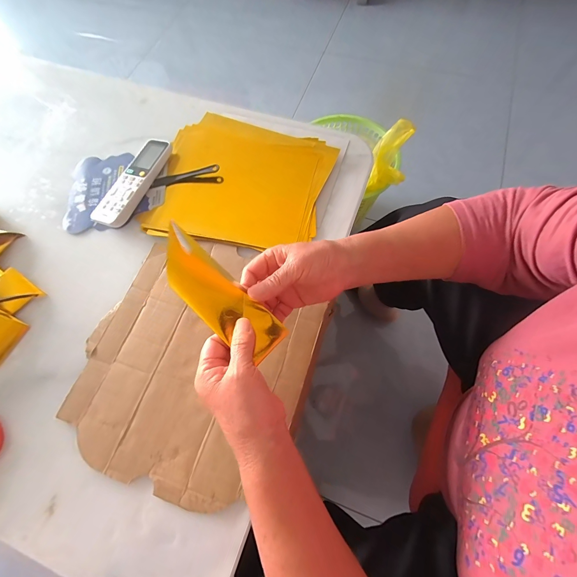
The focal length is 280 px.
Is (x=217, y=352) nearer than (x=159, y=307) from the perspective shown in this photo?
Yes

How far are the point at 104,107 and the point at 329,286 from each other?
0.606 metres

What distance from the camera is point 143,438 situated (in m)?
0.334

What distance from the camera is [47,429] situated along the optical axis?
342mm

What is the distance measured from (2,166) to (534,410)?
846 millimetres

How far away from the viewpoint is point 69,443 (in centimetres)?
33.7

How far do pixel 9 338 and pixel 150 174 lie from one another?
308mm

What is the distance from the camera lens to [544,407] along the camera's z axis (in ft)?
0.752

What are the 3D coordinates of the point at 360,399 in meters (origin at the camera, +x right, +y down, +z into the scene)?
(0.195, 0.299, 0.761)

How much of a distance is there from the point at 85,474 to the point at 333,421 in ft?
3.993

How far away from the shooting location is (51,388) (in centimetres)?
35.9

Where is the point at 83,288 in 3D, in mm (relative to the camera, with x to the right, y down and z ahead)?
(-303, 0, 416)

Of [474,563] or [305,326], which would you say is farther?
[305,326]

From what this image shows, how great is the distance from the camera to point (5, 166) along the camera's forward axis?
0.515 metres

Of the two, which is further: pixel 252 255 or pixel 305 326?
pixel 252 255

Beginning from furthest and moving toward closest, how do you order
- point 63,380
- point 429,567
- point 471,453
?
point 63,380 → point 429,567 → point 471,453

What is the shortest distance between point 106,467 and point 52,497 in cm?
6.7

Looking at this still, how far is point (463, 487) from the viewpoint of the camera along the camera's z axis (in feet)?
0.911

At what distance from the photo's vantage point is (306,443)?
100.5 centimetres

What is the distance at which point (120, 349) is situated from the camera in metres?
0.375

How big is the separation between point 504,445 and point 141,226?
1.701 feet

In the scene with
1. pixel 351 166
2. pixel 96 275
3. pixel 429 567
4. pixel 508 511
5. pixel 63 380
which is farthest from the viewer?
pixel 351 166

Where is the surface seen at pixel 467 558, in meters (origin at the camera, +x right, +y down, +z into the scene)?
(0.147, 0.223, 0.233)
